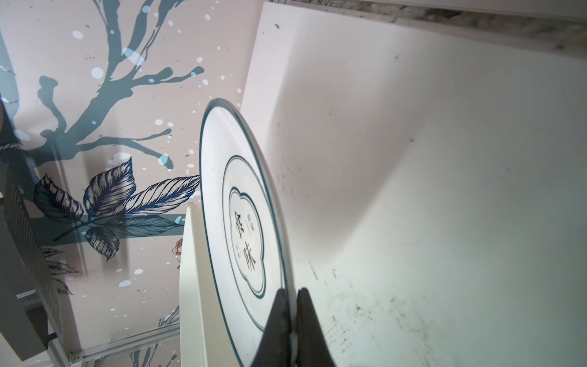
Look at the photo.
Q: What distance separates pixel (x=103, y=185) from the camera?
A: 467 millimetres
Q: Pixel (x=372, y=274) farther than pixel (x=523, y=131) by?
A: 67 millimetres
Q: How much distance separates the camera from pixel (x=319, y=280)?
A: 220 millimetres
